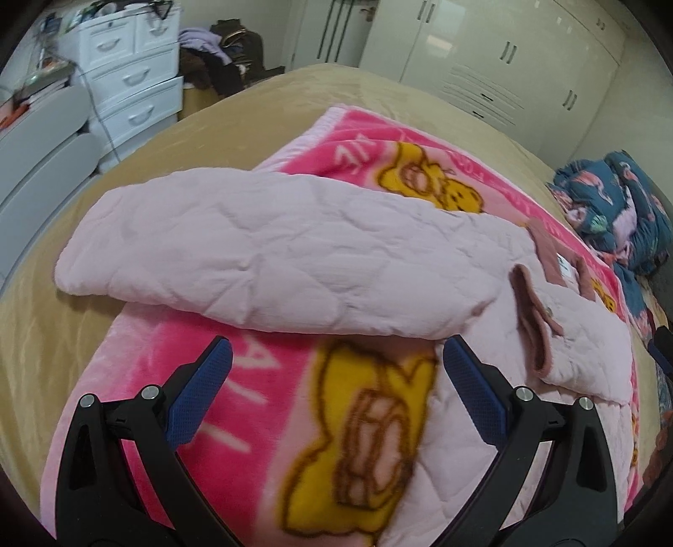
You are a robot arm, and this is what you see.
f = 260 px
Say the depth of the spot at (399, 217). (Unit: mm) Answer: 259 millimetres
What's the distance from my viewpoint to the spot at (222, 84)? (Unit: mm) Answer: 1011 millimetres
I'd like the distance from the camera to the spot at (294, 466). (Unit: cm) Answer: 13.7 centimetres
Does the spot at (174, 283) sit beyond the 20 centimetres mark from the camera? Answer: no
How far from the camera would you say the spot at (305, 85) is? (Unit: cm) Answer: 65.2 centimetres
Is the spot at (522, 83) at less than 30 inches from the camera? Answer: no
